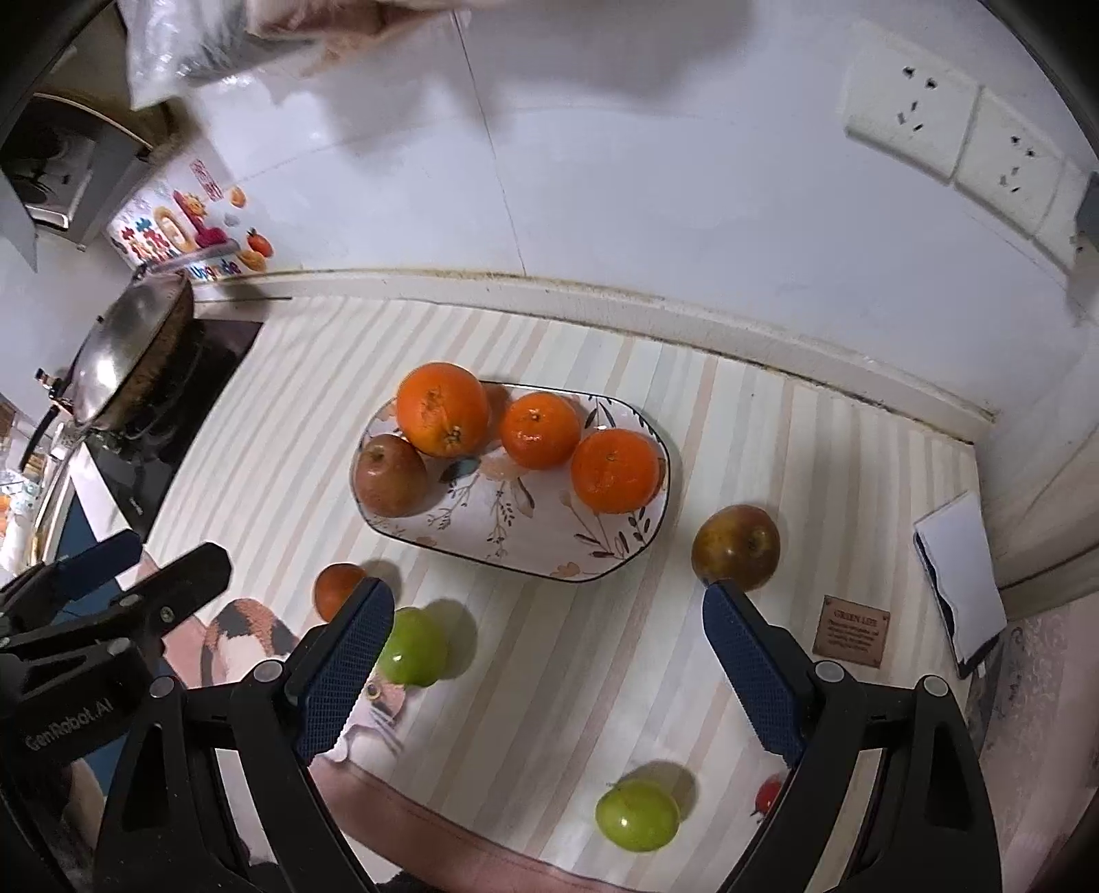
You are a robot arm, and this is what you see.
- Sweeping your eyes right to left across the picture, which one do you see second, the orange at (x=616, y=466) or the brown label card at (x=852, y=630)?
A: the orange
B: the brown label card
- A
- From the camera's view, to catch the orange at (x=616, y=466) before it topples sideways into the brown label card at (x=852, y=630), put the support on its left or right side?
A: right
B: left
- A
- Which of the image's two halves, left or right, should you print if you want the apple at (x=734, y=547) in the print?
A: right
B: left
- A
